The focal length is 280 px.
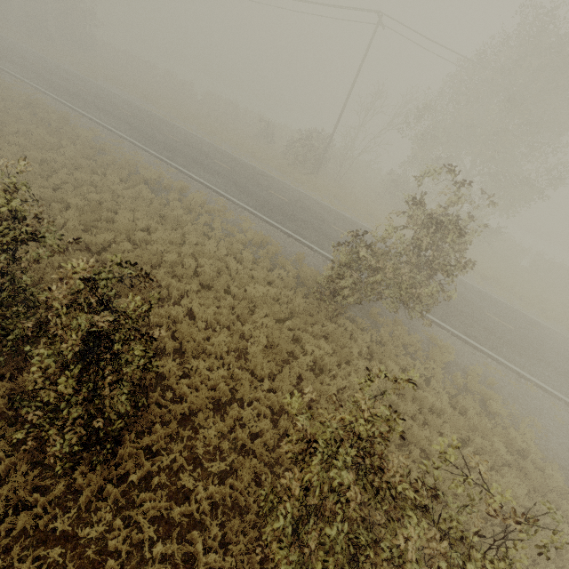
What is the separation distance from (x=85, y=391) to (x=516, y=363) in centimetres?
1610

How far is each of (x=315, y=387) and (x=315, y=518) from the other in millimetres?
3832

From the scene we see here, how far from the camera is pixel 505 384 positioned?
11680 millimetres

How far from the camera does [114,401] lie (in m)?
4.56

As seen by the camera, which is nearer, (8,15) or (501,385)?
(501,385)

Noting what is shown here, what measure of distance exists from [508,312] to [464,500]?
13.3m

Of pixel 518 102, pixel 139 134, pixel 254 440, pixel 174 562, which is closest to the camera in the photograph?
pixel 174 562

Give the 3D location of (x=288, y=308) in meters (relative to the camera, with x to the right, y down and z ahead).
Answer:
(0.16, 0.91, 11.04)

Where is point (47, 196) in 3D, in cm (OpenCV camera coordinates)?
(-938, -347, 1126)

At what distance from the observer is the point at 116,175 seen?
14078 mm

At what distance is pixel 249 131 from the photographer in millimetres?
33219

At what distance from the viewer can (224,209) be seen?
1518 centimetres

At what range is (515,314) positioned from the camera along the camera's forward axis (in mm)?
16953

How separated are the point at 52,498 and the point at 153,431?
1.82 metres

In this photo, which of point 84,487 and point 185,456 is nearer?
point 84,487

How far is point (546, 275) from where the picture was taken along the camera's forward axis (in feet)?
87.2

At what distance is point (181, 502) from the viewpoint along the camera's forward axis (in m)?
5.59

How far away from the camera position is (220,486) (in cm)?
582

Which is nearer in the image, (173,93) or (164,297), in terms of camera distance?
(164,297)

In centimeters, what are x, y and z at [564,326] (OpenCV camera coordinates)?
(1838, 277, 1864)

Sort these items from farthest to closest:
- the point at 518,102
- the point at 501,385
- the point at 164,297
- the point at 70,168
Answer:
the point at 518,102
the point at 70,168
the point at 501,385
the point at 164,297
